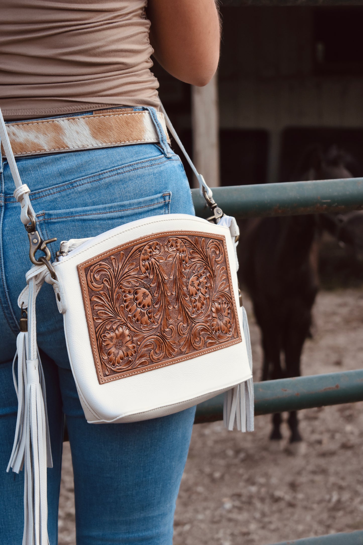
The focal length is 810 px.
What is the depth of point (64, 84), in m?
0.986
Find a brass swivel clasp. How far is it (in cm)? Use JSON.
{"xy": [39, 246], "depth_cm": 95.2}
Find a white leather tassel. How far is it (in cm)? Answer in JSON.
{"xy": [20, 404], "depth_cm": 99.7}
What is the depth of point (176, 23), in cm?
107.6
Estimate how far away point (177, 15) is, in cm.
106.5
